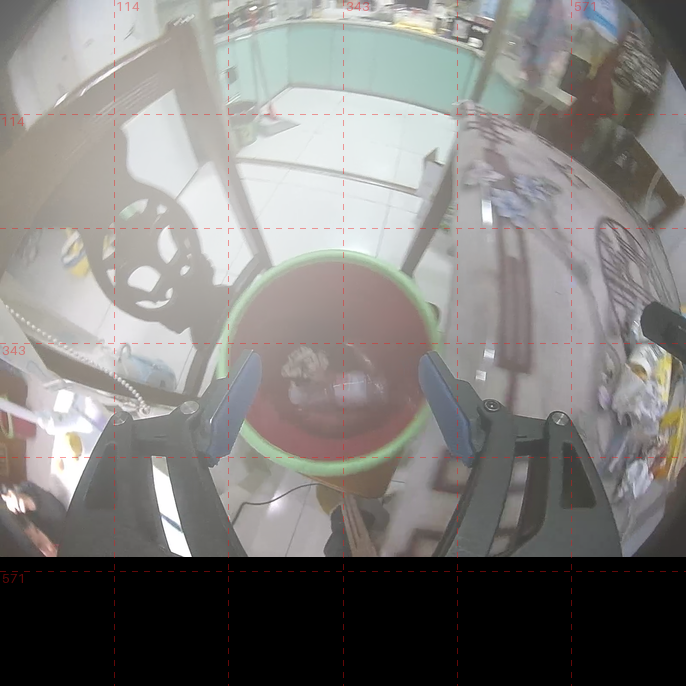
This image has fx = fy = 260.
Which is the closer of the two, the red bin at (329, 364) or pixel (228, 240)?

Looks like the red bin at (329, 364).

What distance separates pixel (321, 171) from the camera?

Around 55.0 inches.

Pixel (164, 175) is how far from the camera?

It's about 44.3 inches away.

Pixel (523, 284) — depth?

Its depth is about 8.6 inches.

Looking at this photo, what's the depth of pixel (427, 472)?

6.0 inches from the camera.

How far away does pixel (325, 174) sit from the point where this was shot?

Estimated at 54.6 inches.

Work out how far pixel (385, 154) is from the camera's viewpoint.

The camera is 59.8 inches from pixel (385, 154).

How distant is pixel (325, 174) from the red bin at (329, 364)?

approx 47.8 inches

